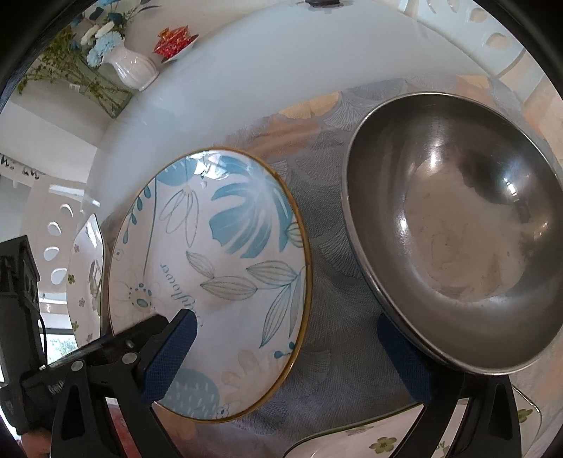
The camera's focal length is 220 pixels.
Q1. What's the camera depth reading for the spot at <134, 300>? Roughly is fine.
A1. 18 cm

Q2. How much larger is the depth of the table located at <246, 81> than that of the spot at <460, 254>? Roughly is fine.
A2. 11 cm

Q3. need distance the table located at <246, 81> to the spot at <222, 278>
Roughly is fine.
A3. 23 cm

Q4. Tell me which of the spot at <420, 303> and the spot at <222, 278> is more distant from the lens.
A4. The spot at <222, 278>

